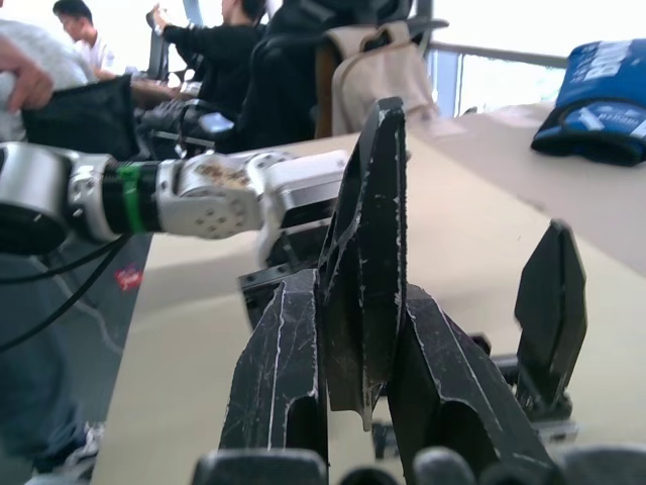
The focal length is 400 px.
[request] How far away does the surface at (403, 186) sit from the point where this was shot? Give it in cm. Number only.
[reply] 6.6
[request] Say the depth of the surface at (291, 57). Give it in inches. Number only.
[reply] 37.0
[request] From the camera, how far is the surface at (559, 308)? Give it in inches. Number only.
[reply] 5.2
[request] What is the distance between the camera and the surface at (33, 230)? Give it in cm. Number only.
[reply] 26.7
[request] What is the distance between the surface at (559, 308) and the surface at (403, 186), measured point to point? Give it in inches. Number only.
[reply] 3.9
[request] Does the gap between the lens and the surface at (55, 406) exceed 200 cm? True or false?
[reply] false
